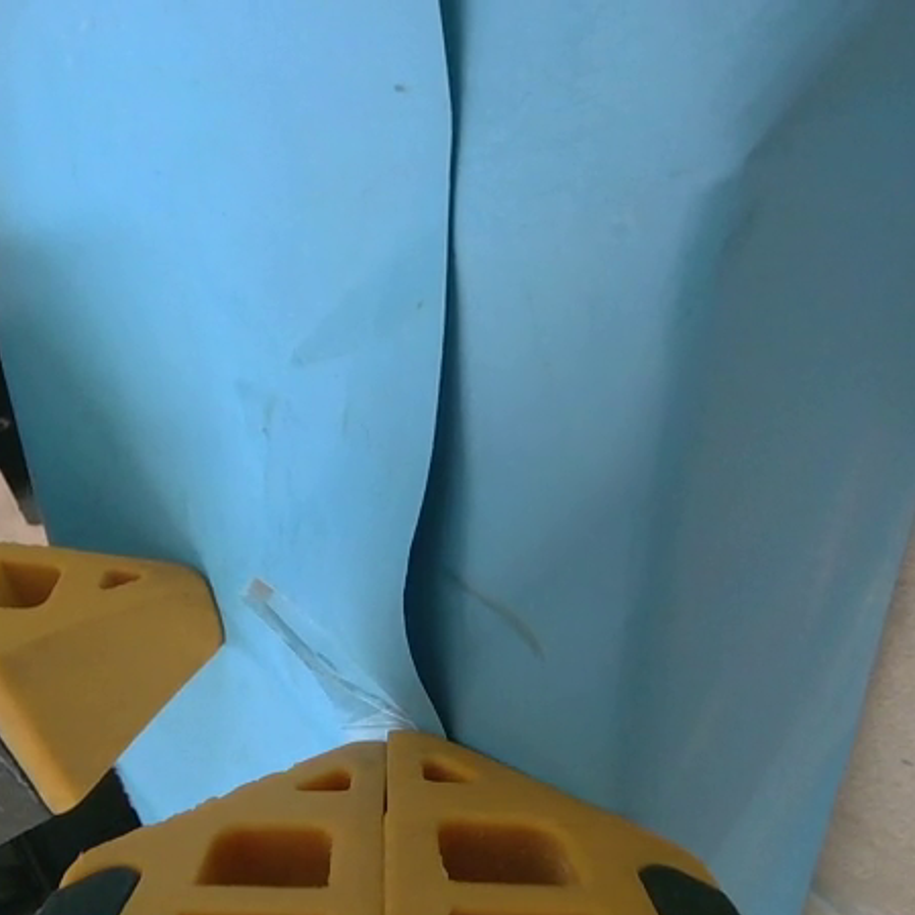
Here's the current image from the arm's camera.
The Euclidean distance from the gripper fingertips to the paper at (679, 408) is 0.057 m.
